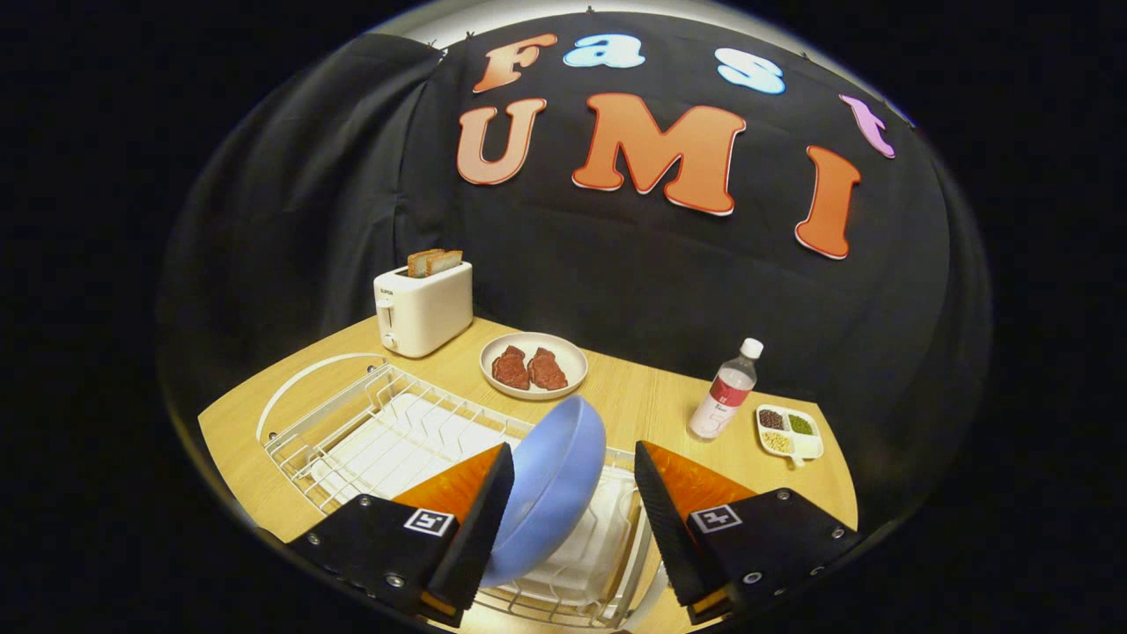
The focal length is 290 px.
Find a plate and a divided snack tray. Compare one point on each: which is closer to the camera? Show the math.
Plate: pixel (526, 342), depth ≈ 56.5 cm
Divided snack tray: pixel (788, 443), depth ≈ 33.7 cm
Depths: 33.7 < 56.5
Answer: divided snack tray
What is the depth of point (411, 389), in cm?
38.2
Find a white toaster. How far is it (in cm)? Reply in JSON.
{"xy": [424, 305], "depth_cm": 43.1}
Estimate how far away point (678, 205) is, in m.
0.494
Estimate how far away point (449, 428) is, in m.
0.321
